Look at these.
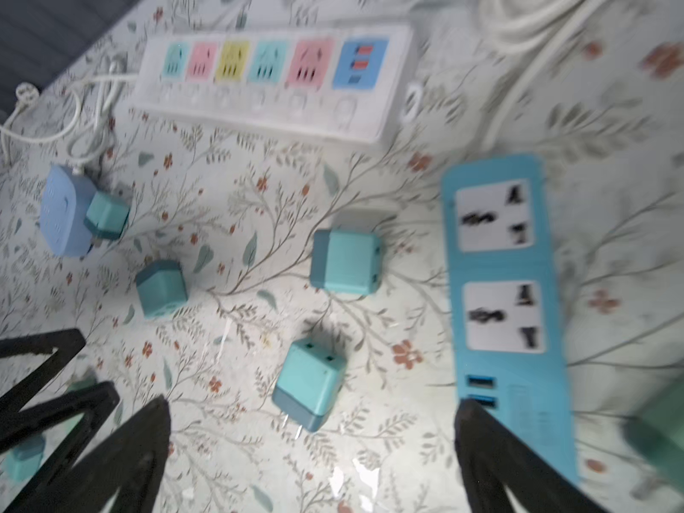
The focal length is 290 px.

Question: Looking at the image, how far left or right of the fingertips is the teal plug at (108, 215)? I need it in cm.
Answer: left by 23.7

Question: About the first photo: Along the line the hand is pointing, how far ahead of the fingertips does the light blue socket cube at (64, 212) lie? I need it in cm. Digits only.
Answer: 28.4

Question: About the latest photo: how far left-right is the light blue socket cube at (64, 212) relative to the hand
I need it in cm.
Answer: left by 30.7

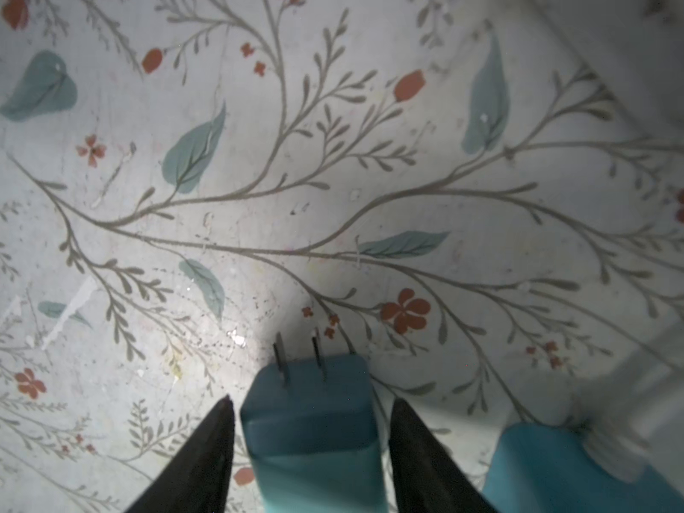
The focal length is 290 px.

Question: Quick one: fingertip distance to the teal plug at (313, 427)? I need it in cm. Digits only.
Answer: 1.4

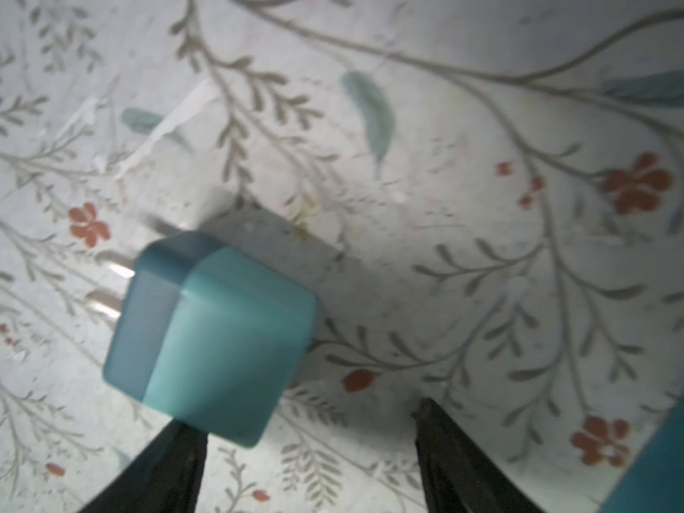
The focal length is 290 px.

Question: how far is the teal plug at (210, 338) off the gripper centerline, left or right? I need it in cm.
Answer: left by 2.4

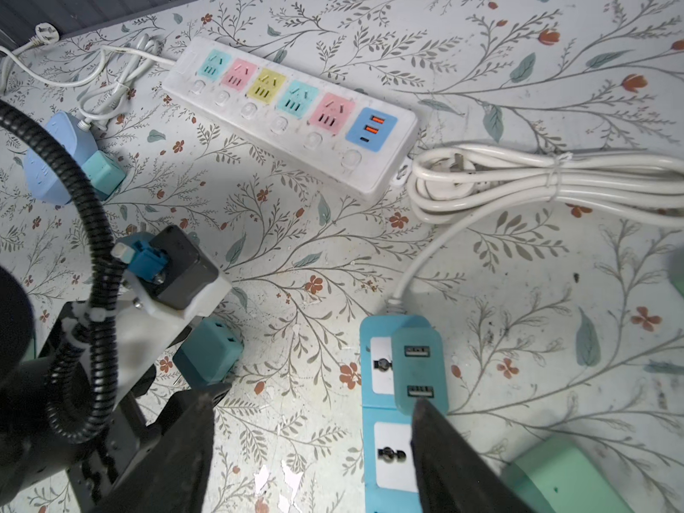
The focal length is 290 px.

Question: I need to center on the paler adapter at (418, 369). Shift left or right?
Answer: right

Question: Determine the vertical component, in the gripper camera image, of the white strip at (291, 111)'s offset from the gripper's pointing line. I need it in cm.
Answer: up by 7.4

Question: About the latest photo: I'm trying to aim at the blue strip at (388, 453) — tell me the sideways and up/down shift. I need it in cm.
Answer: right by 4.9 / down by 10.2

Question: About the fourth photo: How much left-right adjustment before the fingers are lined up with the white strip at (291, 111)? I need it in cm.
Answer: left by 1.7

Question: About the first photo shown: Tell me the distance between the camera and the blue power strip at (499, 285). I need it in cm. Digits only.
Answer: 15.2

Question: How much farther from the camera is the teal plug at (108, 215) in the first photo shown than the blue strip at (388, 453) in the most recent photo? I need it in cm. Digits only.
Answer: 15.9

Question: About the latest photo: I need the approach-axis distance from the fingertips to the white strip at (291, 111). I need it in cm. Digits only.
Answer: 24.3

